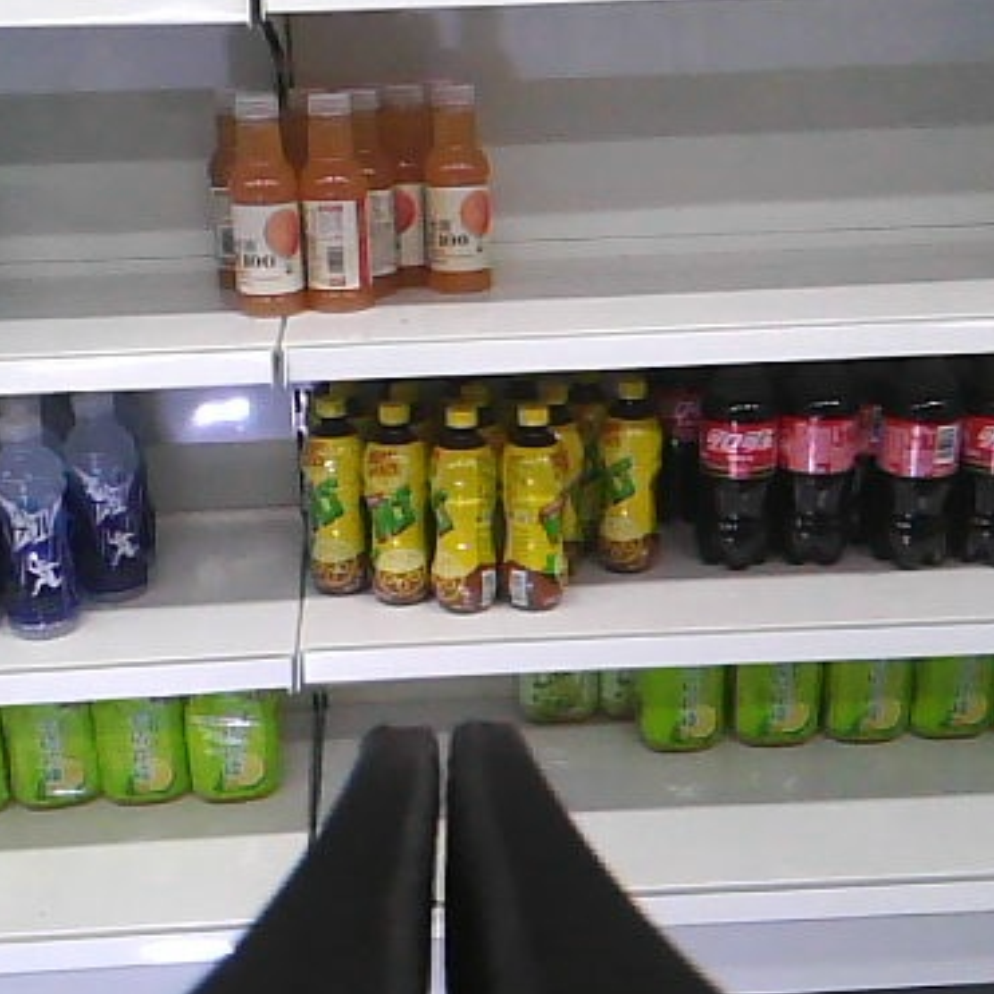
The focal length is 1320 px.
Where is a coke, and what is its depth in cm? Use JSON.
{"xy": [740, 419], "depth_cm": 132.9}
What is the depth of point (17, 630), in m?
1.29
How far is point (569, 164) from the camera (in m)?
1.44
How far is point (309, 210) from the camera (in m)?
1.22
